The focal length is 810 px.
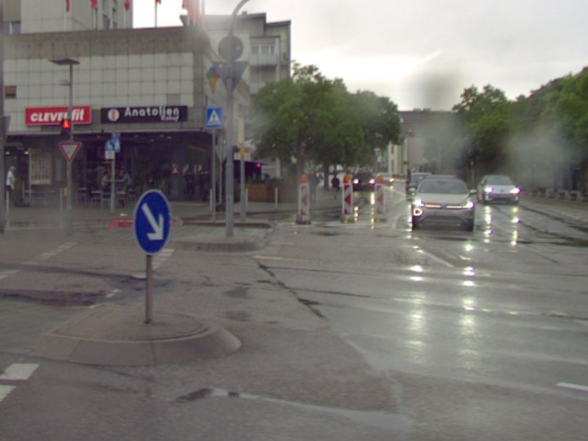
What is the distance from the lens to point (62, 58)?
35787mm

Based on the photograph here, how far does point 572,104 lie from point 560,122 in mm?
1558

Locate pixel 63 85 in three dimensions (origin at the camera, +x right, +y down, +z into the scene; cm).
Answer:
(-963, -548, 3263)

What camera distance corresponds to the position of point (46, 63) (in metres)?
35.8

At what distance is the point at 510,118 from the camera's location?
266 ft

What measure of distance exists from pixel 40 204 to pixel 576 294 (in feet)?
86.0

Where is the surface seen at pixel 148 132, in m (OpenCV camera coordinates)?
(-6.56, -3.82, 35.73)

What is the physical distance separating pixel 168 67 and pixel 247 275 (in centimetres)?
2430

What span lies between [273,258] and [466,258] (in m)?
3.80

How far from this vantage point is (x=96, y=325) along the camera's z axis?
35.9 meters

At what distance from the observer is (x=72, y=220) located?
27.7 meters

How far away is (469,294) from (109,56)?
90.5 feet

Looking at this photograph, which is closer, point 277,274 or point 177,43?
point 277,274

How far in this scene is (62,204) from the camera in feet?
116

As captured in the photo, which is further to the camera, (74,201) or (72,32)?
(72,32)

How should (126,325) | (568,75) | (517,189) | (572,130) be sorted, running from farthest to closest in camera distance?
(568,75) > (572,130) > (517,189) > (126,325)

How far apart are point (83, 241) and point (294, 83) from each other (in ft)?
93.9

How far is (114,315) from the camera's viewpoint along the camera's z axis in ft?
97.4

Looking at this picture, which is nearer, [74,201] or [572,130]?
[74,201]

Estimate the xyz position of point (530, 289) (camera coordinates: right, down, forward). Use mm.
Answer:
(3183, 906, 12180)

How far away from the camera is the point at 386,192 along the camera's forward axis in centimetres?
2761

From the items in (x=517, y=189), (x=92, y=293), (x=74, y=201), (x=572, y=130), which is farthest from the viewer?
(x=572, y=130)

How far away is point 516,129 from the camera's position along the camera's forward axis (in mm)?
76596
